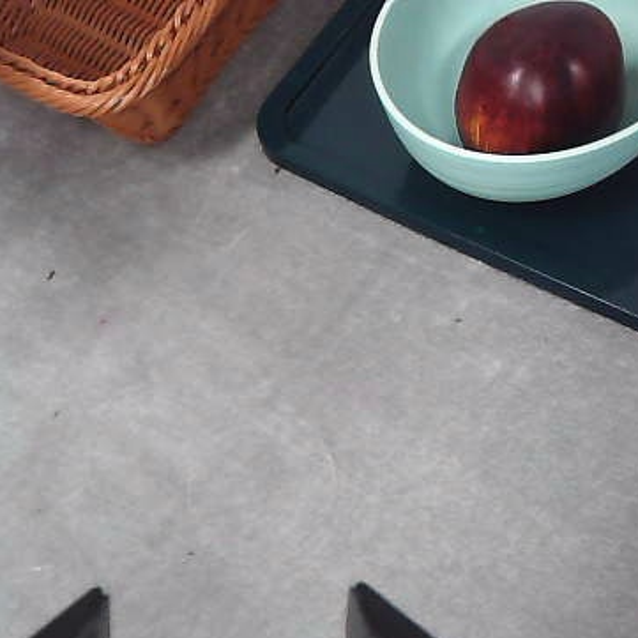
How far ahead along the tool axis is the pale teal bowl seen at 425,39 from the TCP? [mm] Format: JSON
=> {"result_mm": 266}
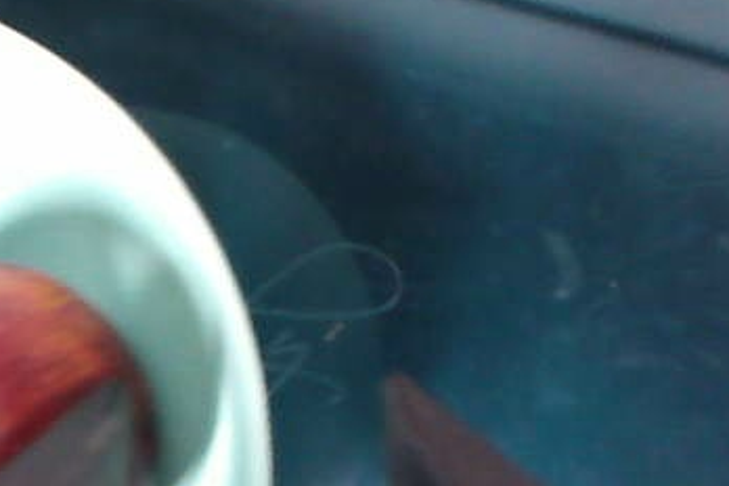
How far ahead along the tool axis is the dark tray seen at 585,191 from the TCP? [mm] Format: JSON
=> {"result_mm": 35}
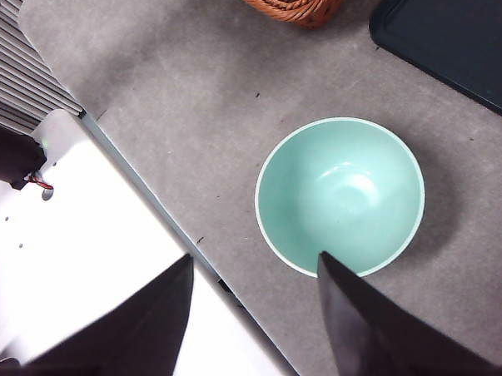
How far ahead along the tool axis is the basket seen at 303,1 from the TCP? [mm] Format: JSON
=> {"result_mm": 247}
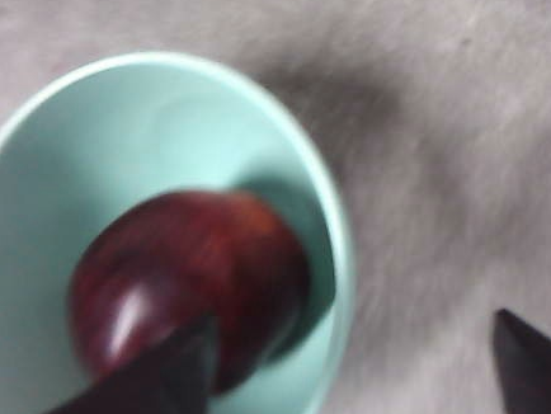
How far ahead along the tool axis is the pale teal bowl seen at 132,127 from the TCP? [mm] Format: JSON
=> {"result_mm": 80}
